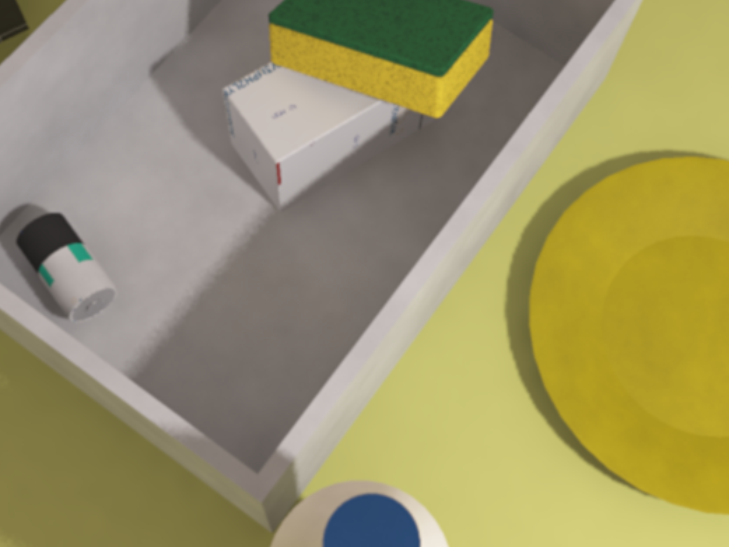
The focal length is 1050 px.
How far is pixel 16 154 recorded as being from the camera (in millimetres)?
630

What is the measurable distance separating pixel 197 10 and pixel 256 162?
0.131 m

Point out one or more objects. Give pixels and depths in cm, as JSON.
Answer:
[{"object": "sponge", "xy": [381, 37], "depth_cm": 59.8}, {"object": "battery", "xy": [66, 266], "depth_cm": 63.0}, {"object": "plate", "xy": [714, 336], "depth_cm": 66.3}]

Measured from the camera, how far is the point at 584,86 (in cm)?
64.4

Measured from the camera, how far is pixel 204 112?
70.7 centimetres

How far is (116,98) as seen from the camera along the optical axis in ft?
2.277

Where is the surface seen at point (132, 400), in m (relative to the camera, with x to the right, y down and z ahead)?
(-0.113, 0.062, 0.518)

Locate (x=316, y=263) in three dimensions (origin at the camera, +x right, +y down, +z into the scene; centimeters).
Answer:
(-3.0, -0.6, 67.2)

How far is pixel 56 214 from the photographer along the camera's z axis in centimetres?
64.8

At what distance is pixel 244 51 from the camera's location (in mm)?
725

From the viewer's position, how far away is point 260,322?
25.86 inches

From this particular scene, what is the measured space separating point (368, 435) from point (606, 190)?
0.723 feet

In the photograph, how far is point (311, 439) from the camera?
1.720 feet
